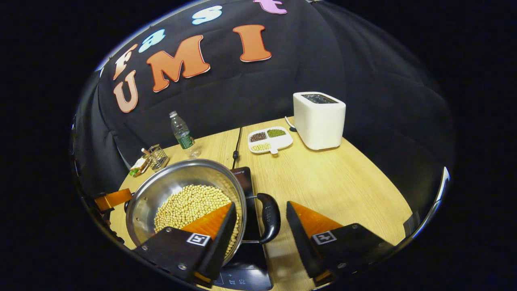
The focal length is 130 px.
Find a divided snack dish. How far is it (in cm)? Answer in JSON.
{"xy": [280, 142], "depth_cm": 43.0}
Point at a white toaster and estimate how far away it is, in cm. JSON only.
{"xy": [318, 108], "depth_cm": 27.5}
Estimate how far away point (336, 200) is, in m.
0.214
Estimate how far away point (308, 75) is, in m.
0.572
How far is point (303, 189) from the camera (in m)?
0.265
